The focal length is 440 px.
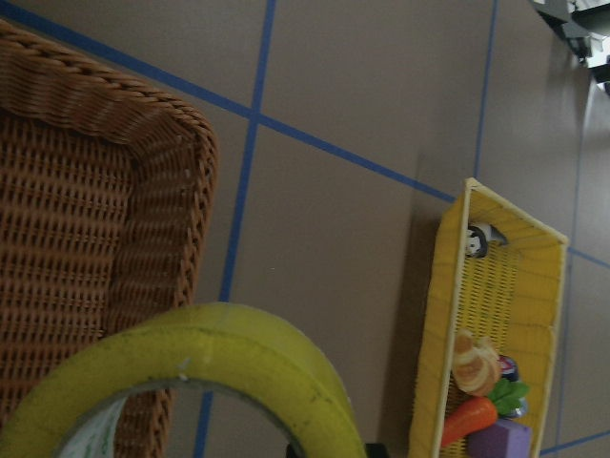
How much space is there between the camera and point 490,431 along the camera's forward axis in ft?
2.07

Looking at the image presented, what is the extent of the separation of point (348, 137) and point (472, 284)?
319 mm

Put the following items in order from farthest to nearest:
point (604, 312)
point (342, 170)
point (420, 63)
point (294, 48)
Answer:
point (604, 312) → point (420, 63) → point (342, 170) → point (294, 48)

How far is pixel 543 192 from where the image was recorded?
2.687 ft

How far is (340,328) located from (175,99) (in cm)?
30.8

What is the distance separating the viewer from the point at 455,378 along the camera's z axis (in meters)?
0.61

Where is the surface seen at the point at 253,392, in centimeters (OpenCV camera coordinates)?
(-1.4, 4.3, 11.7)

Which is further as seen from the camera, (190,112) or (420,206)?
(420,206)

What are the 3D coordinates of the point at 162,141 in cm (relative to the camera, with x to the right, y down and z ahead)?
(-10.3, -6.4, 32.0)

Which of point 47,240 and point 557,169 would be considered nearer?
point 47,240

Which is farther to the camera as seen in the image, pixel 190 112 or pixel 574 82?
pixel 574 82

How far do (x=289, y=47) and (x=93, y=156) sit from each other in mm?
224

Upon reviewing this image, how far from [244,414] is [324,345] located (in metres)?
0.11

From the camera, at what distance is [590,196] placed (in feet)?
3.19

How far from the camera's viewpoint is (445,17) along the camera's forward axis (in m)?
0.61

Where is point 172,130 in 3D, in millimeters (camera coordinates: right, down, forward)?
(-93, -70, 310)

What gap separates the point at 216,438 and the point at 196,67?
33.1cm

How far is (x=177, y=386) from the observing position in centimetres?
11.9

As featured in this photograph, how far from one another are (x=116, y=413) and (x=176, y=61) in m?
0.30

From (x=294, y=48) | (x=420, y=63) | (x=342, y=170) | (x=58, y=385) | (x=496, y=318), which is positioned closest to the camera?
(x=58, y=385)

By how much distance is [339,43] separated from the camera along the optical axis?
0.48 m

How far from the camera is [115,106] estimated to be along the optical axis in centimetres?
28.8

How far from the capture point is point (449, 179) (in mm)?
626
